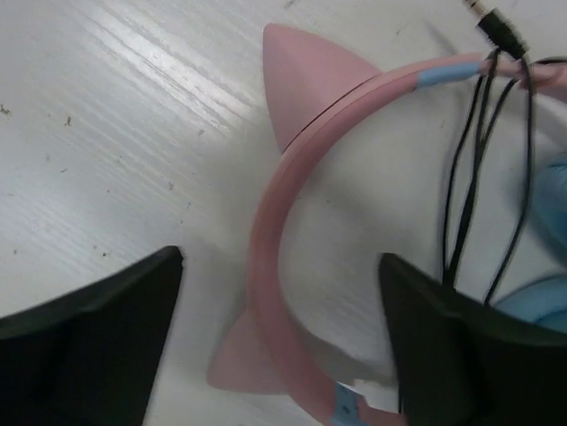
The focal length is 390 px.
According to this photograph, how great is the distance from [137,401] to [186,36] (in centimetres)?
14.2

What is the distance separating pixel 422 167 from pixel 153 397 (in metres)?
0.17

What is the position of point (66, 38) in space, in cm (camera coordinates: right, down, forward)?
(-9.1, -7.3, 16.5)

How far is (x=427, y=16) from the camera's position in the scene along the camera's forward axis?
6.97 inches

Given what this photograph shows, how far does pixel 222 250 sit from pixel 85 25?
0.11m

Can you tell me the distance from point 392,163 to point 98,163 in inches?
5.31

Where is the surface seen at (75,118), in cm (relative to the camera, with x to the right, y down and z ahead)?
(-9.0, -4.1, 17.1)

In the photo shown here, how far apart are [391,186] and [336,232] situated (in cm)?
3.5

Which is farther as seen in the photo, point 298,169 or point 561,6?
point 561,6

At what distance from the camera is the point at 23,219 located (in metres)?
0.18

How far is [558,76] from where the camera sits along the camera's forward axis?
155 mm

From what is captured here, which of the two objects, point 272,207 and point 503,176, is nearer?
point 272,207

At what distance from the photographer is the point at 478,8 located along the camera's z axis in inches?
6.92

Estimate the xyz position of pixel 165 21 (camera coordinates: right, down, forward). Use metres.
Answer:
(-0.050, -0.082, 0.167)

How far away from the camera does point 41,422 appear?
7.3 cm

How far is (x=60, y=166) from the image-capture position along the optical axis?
0.569 feet

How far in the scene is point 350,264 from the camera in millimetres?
194

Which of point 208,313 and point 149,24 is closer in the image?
point 149,24

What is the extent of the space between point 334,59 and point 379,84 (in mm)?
32

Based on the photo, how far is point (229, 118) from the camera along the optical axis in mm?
177

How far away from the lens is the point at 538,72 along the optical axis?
156mm
